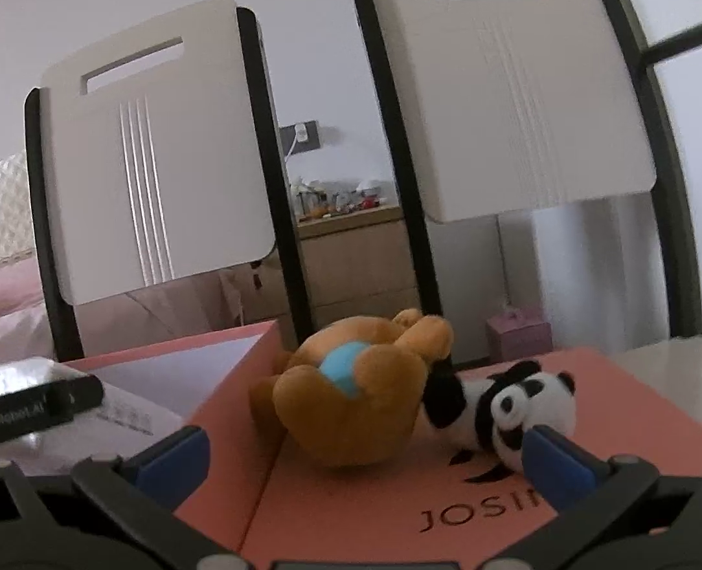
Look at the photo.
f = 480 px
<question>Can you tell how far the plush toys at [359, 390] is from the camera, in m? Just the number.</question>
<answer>0.286</answer>
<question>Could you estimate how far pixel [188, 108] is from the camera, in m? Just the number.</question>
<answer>0.517</answer>
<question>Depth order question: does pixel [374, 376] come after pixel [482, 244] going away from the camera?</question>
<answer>Nope</answer>
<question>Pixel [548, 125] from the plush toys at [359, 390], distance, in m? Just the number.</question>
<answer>0.388</answer>
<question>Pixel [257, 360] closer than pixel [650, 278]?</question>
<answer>Yep</answer>
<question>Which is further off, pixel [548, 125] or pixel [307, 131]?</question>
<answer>pixel [307, 131]</answer>
